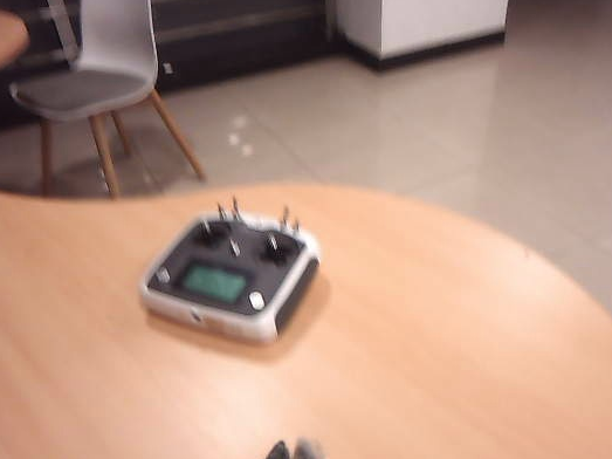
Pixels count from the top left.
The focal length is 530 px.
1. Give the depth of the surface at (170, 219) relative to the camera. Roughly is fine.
About 76 centimeters.
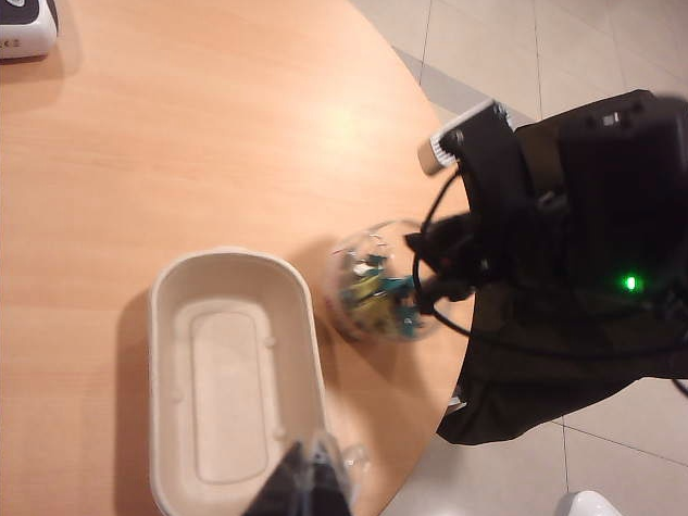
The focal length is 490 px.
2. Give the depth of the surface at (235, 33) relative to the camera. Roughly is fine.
About 54 centimeters.
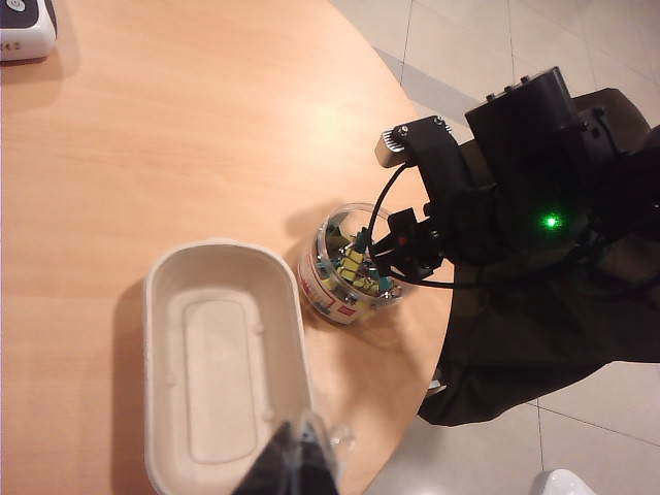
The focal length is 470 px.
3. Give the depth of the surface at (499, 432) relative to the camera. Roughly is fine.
About 145 centimeters.
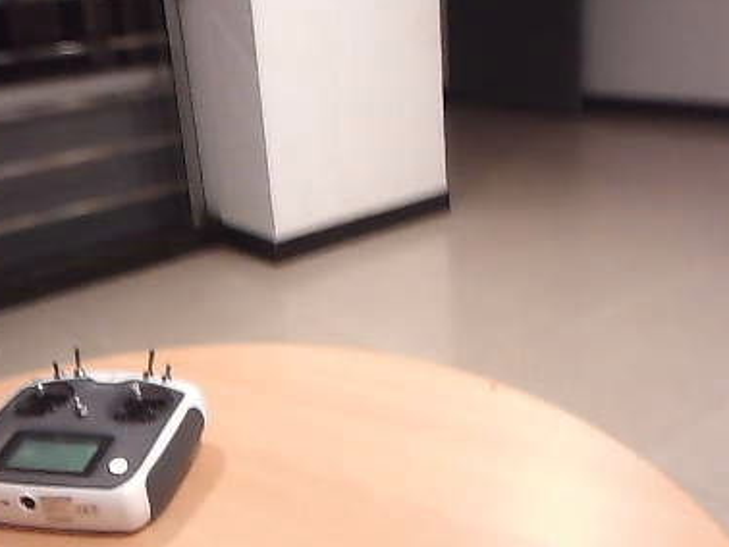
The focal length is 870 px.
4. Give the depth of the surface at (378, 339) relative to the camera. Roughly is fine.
About 276 centimeters.
